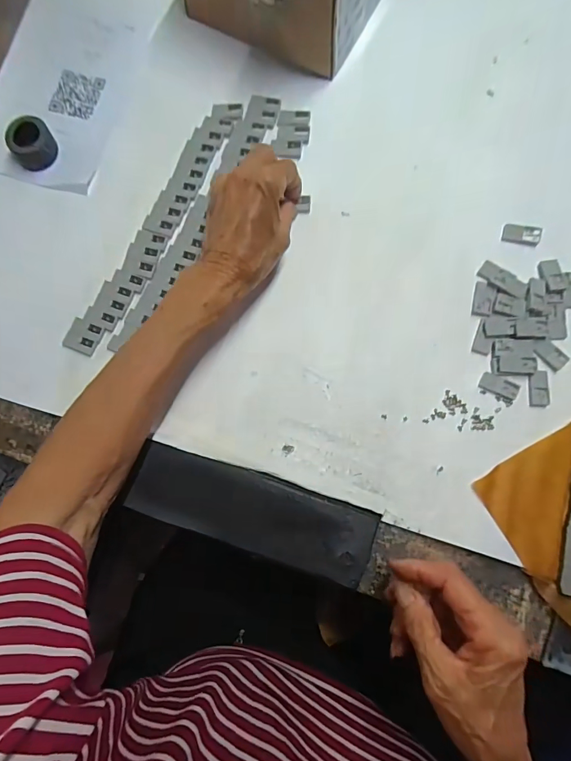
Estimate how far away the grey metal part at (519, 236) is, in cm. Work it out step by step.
Endpoints: (501, 231), (541, 237)
Real span ≈ 3.2 cm
Span in the image = √((541 - 501)² + (237 - 231)²) = 40 px
Focal length ≈ 410 px
Depth = focal length × real span / span in the image = 410 × 3.2 / 40 = 32.8 cm
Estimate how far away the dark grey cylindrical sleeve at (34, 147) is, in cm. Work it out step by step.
Endpoints: (15, 119), (46, 169)
Real span ≈ 5.2 cm
Span in the image = √((46 - 15)² + (169 - 119)²) = 59 px
Depth = focal length × real span / span in the image = 410 × 5.2 / 59 = 36.1 cm
